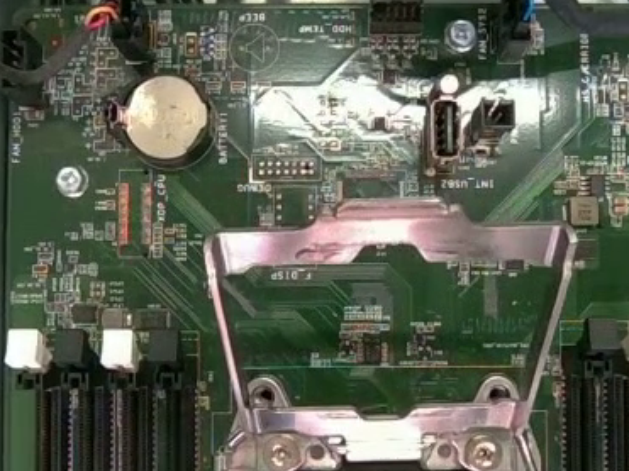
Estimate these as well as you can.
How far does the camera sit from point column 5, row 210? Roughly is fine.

Maybe 17 centimetres.

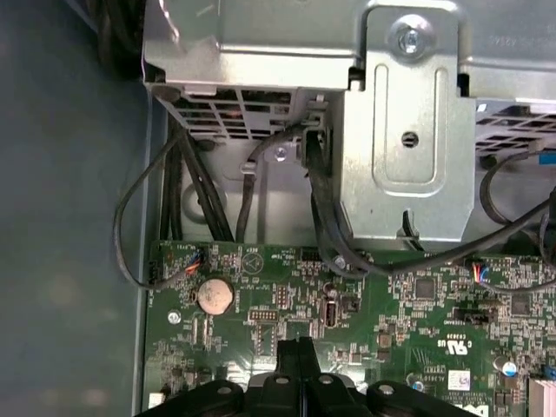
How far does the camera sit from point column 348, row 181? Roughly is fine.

Maybe 12 centimetres.

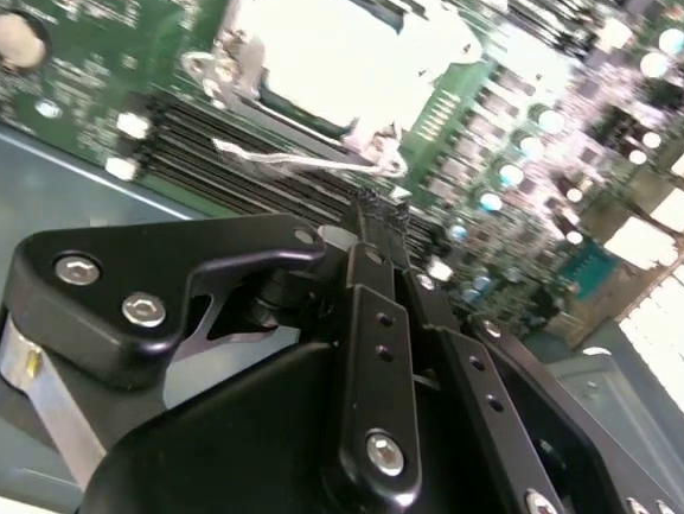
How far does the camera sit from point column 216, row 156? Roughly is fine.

Maybe 21 centimetres.

